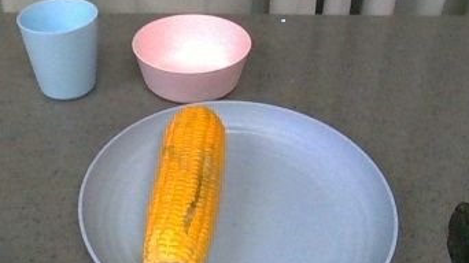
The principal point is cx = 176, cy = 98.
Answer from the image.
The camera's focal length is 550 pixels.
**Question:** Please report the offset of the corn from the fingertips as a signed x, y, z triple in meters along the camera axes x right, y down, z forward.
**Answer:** (-0.001, 0.042, 0.267)

